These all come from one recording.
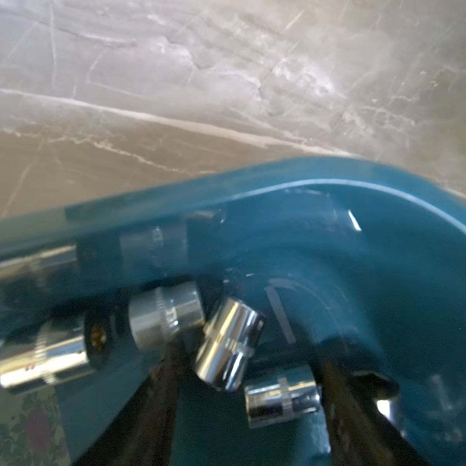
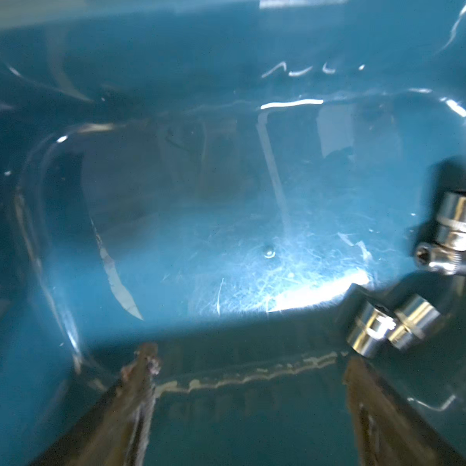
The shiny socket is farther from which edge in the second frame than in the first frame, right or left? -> left
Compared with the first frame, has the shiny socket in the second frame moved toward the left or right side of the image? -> right
